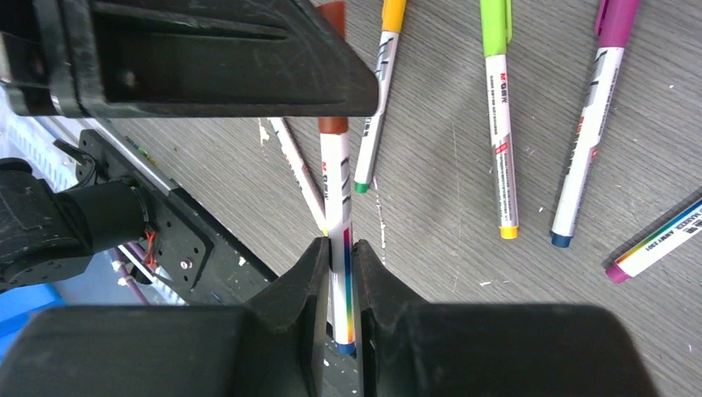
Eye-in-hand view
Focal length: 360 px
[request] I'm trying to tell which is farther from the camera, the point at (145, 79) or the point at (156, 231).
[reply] The point at (156, 231)
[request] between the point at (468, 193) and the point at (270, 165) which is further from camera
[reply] The point at (270, 165)
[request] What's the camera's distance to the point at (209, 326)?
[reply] 33 millimetres
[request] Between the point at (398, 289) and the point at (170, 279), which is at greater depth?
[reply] The point at (170, 279)
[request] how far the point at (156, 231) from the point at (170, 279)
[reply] 53 millimetres
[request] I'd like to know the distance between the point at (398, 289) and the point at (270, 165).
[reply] 211 millimetres
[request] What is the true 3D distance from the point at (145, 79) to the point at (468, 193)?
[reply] 178 millimetres
